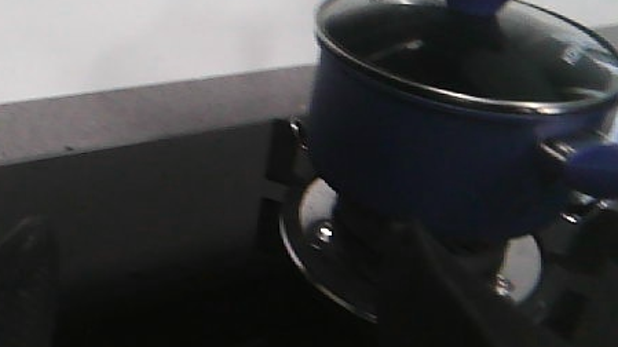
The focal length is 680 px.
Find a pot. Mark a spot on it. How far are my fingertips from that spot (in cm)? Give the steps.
Where the fingertips would meet: at (222, 268), depth: about 11.6 cm
Pot: at (461, 102), depth: about 32.0 cm
Ahead = object depth - fingertip depth = 32.0 - 11.6 = 20.4 cm
Right of the fingertips: about 11.2 cm
Down from the fingertips: about -2.0 cm
Straight-line distance = sqrt(ahead^2 + right^2 + down^2) = sqrt(20.4^2 + 11.2^2 + (-2.0)^2) = 23.4 cm
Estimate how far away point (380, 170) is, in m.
0.361
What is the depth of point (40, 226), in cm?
11.1
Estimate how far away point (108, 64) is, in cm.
60.4
